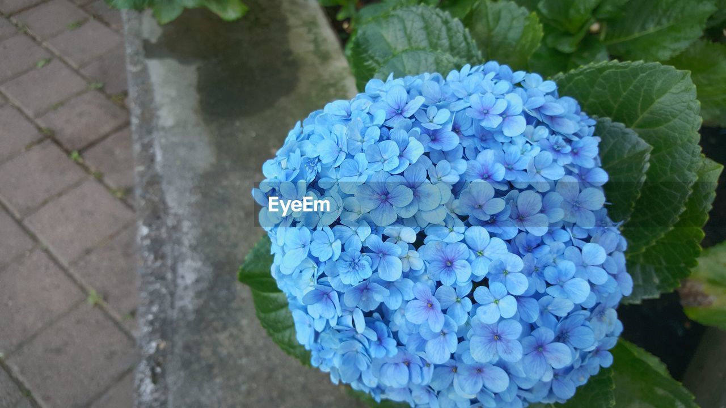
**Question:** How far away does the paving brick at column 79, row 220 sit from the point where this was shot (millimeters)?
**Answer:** 764 millimeters

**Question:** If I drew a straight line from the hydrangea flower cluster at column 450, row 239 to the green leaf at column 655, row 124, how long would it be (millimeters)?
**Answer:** 154 millimeters

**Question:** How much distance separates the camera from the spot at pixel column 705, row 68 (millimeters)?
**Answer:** 525 millimeters

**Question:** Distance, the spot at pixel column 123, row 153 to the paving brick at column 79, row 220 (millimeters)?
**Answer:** 91 millimeters

